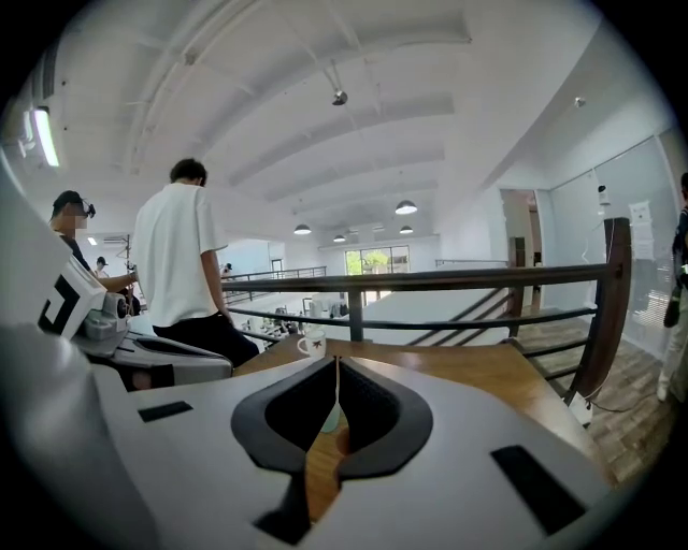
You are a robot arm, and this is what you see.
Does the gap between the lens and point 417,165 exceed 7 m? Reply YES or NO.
NO
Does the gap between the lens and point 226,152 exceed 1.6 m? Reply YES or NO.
YES
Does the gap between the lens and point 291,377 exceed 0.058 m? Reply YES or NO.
YES
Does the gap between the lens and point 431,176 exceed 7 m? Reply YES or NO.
NO
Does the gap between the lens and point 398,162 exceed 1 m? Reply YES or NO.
YES
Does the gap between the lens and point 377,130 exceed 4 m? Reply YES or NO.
NO
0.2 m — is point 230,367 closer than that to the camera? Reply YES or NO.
YES
